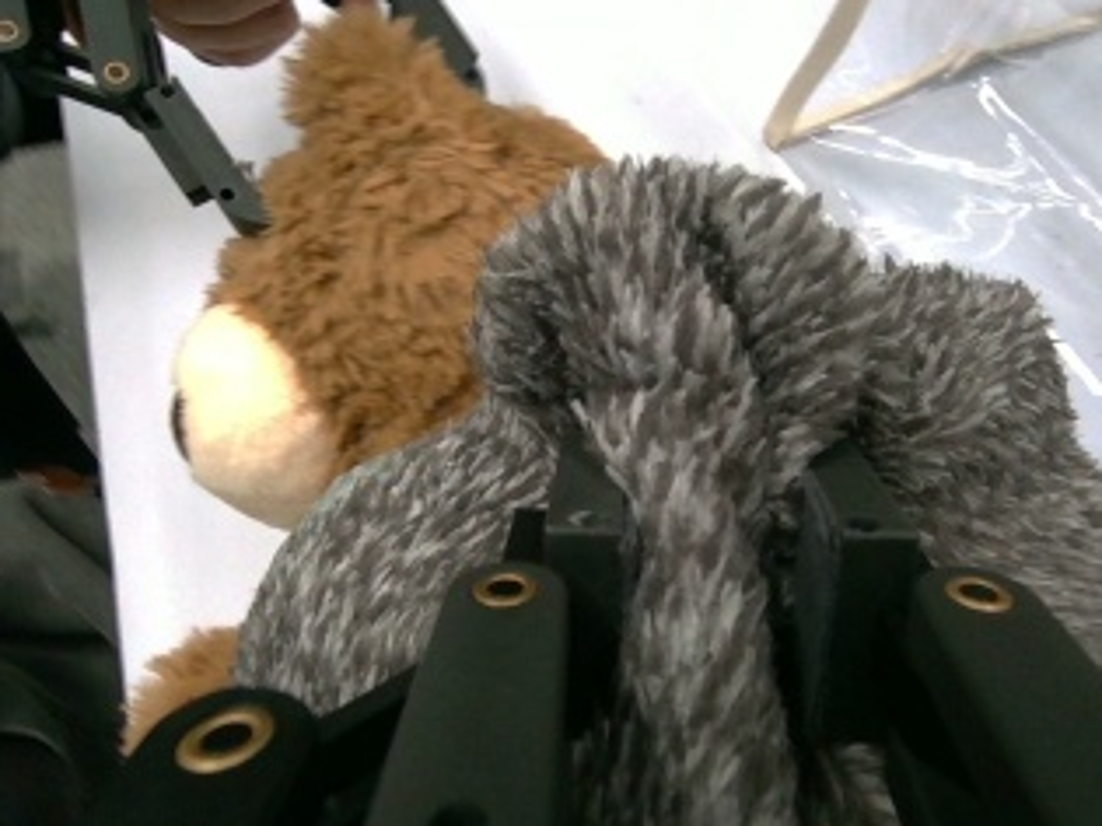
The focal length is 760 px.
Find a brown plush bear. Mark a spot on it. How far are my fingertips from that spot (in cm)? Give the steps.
Where the fingertips would meet: pixel (682, 457), depth ≈ 11.2 cm
Brown plush bear: pixel (327, 369), depth ≈ 17.2 cm
Forward = object depth - fingertip depth = 17.2 - 11.2 = 6.0 cm
Right of the fingertips ≈ -7.6 cm
Down from the fingertips ≈ -1.6 cm
Distance = √(forward² + right² + down²) = √(6.0² + (-7.6)² + (-1.6)²) = 9.8 cm
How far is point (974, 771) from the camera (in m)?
0.055
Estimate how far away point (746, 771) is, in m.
0.068
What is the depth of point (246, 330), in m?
0.173
